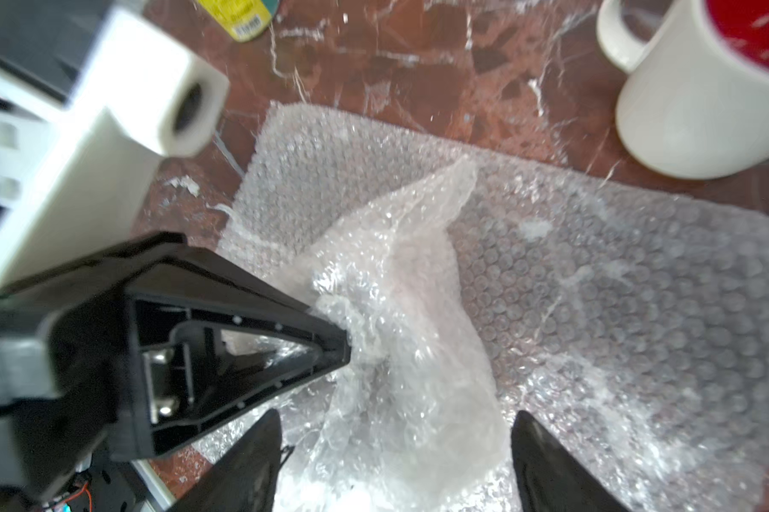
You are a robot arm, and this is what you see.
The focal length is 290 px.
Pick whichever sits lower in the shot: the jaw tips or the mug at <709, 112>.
the jaw tips

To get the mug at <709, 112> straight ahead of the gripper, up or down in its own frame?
up

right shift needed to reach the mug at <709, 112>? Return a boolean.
true

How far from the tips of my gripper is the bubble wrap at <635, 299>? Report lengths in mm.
168 mm

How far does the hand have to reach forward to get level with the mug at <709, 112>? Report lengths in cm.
7.9 cm

